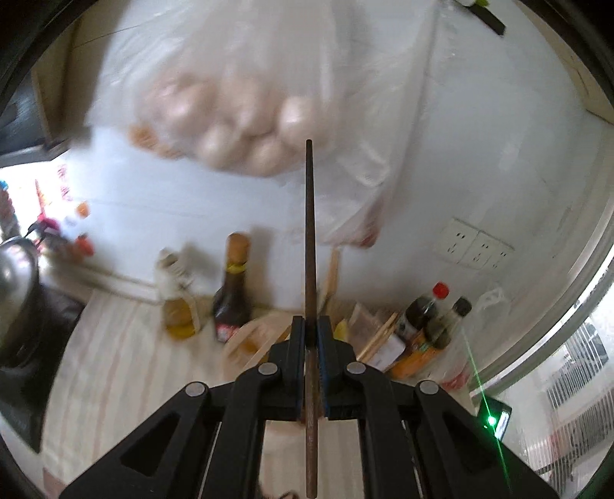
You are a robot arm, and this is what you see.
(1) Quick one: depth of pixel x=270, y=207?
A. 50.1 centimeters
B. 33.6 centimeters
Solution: B
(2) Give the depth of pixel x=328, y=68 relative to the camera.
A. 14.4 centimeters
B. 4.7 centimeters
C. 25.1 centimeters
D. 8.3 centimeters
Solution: A
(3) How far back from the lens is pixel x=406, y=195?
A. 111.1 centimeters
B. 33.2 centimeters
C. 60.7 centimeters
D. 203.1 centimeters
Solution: B
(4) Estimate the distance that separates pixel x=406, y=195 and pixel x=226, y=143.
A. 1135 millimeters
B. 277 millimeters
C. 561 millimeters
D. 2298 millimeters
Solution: B
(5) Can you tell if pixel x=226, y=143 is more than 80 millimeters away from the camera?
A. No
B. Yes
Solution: B
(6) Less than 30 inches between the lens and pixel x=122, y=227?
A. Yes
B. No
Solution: A
